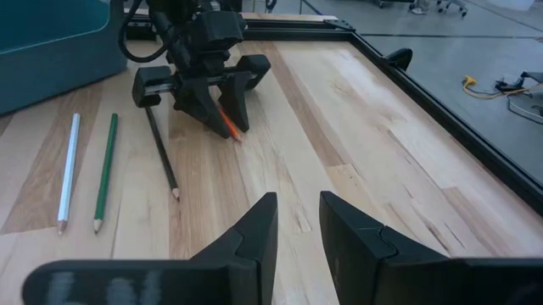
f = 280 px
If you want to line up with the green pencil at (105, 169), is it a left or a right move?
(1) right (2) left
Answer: (2)
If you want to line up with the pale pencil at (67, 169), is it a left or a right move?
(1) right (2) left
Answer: (2)
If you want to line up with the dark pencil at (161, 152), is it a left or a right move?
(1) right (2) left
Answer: (2)
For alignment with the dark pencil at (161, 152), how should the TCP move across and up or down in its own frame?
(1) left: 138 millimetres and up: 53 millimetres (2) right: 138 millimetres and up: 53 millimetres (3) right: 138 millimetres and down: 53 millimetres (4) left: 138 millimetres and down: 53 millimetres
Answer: (4)
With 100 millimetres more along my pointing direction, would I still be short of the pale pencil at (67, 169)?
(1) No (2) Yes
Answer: (2)
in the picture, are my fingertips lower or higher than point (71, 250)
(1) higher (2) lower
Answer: (1)
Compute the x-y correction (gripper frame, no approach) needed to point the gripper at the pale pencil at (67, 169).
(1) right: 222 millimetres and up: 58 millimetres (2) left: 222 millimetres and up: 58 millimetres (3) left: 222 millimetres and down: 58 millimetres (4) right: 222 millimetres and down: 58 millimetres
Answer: (3)
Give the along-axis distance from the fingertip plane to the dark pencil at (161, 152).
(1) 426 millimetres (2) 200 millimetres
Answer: (2)
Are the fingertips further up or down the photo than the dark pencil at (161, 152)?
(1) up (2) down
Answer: (2)
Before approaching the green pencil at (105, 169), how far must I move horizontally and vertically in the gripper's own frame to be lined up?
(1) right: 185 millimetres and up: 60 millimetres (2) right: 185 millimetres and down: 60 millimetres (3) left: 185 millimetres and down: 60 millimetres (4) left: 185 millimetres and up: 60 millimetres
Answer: (3)
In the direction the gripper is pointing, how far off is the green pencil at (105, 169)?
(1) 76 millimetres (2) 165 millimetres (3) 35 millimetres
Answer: (2)
